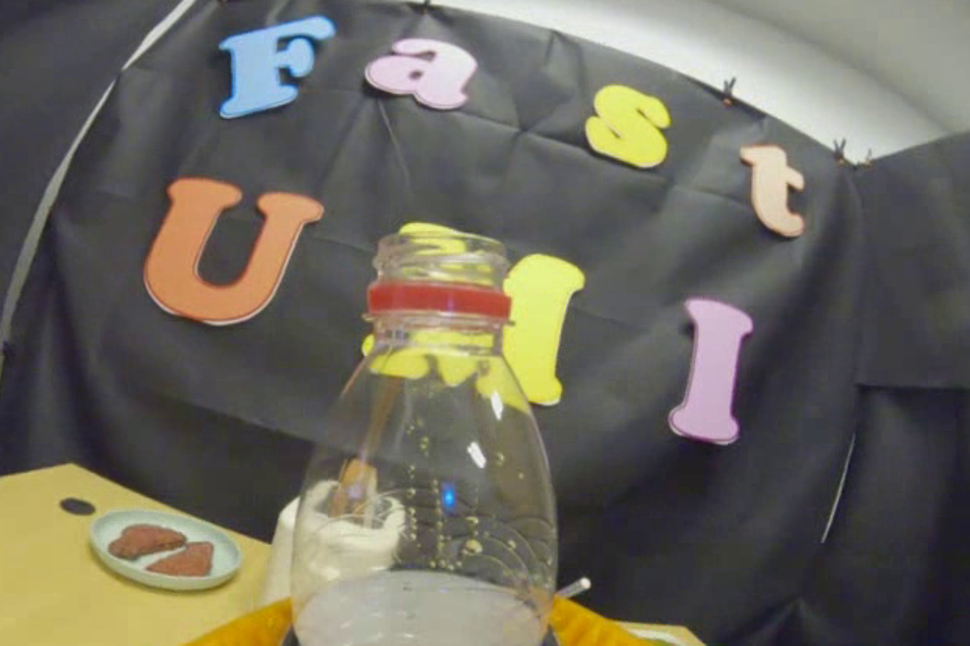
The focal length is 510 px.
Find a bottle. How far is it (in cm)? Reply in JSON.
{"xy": [427, 500], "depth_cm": 9.7}
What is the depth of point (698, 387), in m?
0.847
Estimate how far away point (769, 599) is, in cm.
83.9
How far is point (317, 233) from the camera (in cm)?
85.6
